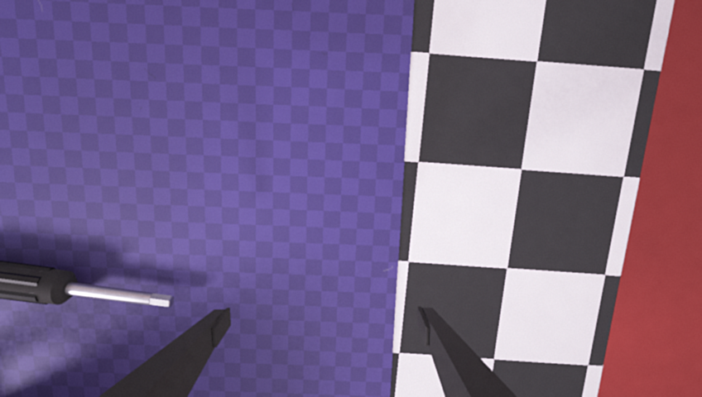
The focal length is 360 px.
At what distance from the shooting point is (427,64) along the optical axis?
0.179 metres

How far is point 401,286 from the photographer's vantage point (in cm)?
19.7

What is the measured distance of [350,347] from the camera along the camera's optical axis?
20.2cm

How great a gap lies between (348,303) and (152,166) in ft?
0.413

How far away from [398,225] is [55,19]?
0.198 m

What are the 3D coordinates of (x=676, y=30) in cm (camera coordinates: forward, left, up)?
(101.3, -91.7, 47.4)

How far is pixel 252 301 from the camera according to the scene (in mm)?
197

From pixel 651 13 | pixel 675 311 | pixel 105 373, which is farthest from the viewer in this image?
pixel 675 311

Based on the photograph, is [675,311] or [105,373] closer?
[105,373]

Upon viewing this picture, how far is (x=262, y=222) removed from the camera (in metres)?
0.191

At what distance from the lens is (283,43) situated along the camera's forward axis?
177mm

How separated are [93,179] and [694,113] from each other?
1.445 m

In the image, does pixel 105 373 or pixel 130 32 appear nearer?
pixel 130 32

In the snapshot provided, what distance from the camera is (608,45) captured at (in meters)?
0.178

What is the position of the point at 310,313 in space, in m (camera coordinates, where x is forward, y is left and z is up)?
(0.199, 0.023, -0.064)

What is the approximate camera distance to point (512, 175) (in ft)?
0.616

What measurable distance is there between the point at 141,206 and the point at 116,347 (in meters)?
0.083
